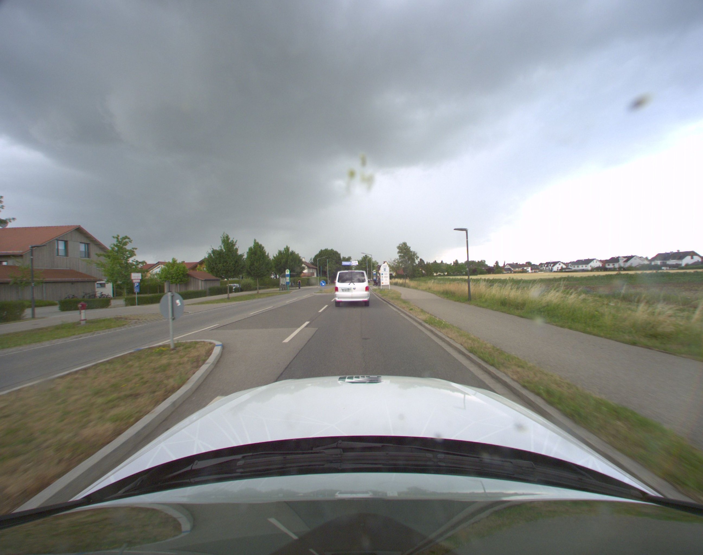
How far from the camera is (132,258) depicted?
901 inches

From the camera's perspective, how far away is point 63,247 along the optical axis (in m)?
34.9

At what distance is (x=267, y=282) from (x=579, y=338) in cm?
5634

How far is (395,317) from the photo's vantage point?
33.4 feet

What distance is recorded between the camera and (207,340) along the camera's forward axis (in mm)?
6183

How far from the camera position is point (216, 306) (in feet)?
57.0

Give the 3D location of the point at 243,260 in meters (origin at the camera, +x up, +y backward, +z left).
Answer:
(1.60, -27.31, 11.68)

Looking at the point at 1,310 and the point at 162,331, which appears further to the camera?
the point at 1,310

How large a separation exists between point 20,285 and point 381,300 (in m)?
37.1

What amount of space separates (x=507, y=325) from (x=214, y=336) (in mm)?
8404

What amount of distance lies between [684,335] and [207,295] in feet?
130

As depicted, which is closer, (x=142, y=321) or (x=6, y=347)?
(x=6, y=347)

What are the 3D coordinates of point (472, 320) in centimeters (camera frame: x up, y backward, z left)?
(-149, -883, -390)

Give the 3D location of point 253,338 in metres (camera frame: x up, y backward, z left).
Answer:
(-1.57, -6.70, 2.62)

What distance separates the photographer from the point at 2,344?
8.22 metres

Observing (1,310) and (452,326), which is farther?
(1,310)

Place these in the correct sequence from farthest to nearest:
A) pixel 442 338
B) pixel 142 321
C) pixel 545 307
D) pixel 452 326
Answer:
1. pixel 142 321
2. pixel 545 307
3. pixel 452 326
4. pixel 442 338

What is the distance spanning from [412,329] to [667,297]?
15581 millimetres

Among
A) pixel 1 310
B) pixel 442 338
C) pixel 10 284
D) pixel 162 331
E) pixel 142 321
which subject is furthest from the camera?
pixel 10 284

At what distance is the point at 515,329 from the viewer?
7.27 metres

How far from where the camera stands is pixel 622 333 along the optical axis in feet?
20.6

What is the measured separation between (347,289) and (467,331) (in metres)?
7.23

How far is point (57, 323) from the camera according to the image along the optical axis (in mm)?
12689
